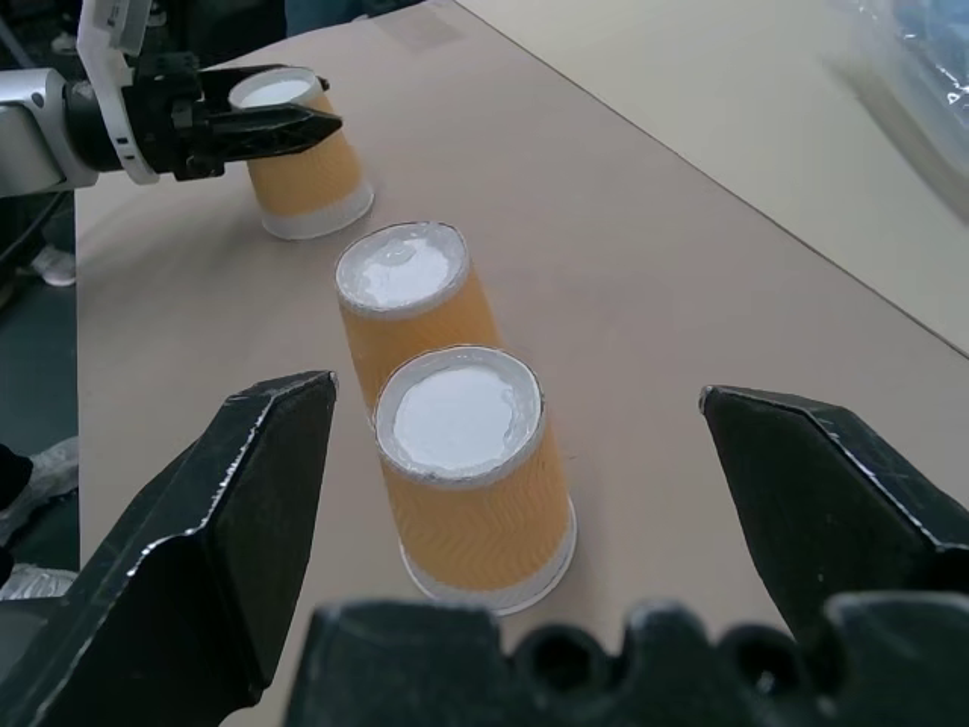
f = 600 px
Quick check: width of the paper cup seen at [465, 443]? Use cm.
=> Approximately 5.5 cm
